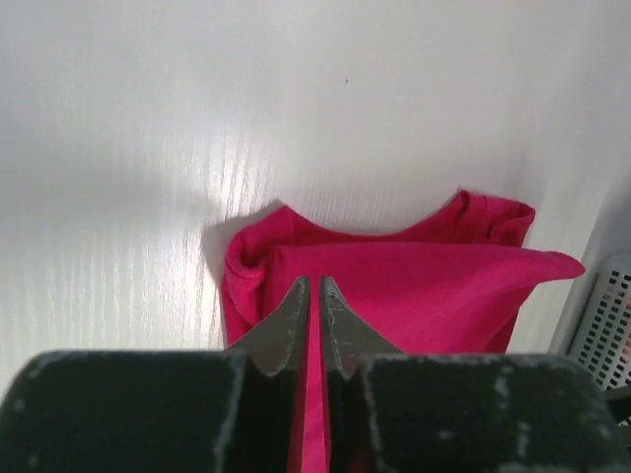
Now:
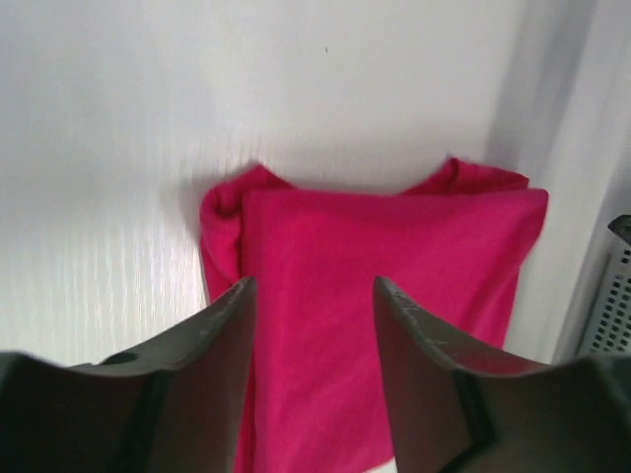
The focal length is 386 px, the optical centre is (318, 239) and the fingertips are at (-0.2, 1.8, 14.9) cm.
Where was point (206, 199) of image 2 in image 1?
[231, 243]
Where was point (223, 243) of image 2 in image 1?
[246, 290]
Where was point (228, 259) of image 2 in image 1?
[250, 305]
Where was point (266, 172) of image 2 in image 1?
[292, 214]
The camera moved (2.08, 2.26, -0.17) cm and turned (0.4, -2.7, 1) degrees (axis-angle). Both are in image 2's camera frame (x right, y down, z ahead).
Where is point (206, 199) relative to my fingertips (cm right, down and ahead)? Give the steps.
Match in image 1: (231, 243)
Lens distortion: small
Corrected for the turn = (231, 243) rotated by (-0.4, 2.7, -1) degrees = (250, 247)
Parallax in y = 247 - 199 = 48 px
Pixels from centre = 247 - 239 = 8 px
Depth = (focal length · move down - pixels from centre · move ahead) / parallax = (386 · 2.26 - 8 · (-0.17)) / 48 = (872.36 - (-1.36)) / 48 = 873.72 / 48 = 18.2 cm
Right of the camera = (x - centre x) · depth / focal length = (206 - 318) · 18.2 / 386 = -5.3 cm
Down from the camera = (y - centre y) · depth / focal length = (199 - 239) · 18.2 / 386 = -1.9 cm
Offset = (right, down, depth) - fingertips = (-5.3, -1.9, 18.2) - (-0.2, 1.8, 14.9) = (-5.1, -3.7, 3.3) cm
Would the fingertips close on that exact spot? no
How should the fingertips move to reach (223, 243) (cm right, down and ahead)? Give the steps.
Match in image 1: (246, 290)
Lens distortion: small
Corrected for the turn = (246, 290) rotated by (-0.4, 2.7, -1) degrees = (266, 293)
Parallax in y = 293 - 243 = 50 px
Pixels from centre = 293 - 239 = 54 px
Depth = (focal length · move down - pixels from centre · move ahead) / parallax = (386 · 2.26 - 54 · (-0.17)) / 50 = (872.36 - (-9.18)) / 50 = 881.54 / 50 = 17.6 cm
Right of the camera = (x - centre x) · depth / focal length = (223 - 318) · 17.6 / 386 = -4.3 cm
Down from the camera = (y - centre y) · depth / focal length = (243 - 239) · 17.6 / 386 = 0.2 cm
Offset = (right, down, depth) - fingertips = (-4.3, 0.2, 17.6) - (-0.2, 1.8, 14.9) = (-4.1, -1.6, 2.7) cm
Would the fingertips close on that exact spot? no
